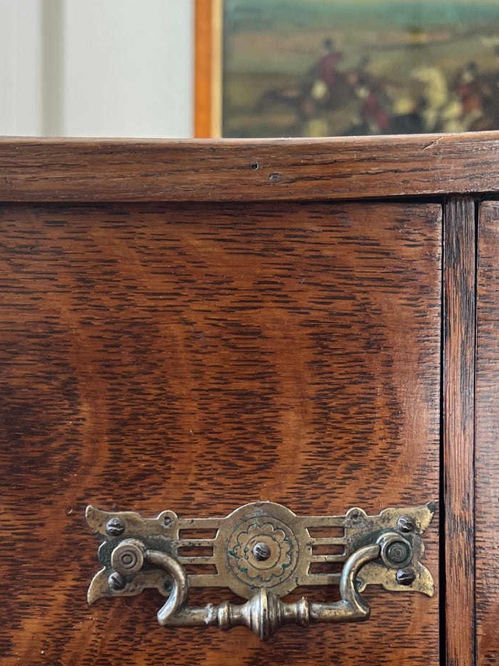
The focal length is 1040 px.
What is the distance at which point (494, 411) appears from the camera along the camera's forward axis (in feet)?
1.47

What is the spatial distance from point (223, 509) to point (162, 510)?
0.08 ft

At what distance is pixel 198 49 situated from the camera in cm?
270

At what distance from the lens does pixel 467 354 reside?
1.46ft

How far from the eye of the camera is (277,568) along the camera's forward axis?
1.42ft

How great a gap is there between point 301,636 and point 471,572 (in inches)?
3.1

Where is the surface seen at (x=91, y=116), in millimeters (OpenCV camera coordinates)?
(-396, -537, 2725)

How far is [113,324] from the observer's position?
443mm

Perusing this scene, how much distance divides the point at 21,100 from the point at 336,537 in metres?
2.19

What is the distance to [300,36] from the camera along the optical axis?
273cm

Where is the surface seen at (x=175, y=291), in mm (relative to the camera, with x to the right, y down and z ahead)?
(-31, -17, 446)

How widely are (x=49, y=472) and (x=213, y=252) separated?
0.38 ft

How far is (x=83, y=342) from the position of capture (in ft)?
1.45

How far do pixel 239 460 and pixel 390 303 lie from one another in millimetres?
93

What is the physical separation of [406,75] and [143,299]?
2.44 meters

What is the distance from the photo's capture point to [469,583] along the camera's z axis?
438 mm

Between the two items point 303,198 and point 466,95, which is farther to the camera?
point 466,95

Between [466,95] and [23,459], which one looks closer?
[23,459]

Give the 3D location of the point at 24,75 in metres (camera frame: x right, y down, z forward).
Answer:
(-0.51, -0.58, 2.47)

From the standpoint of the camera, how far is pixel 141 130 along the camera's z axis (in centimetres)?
271
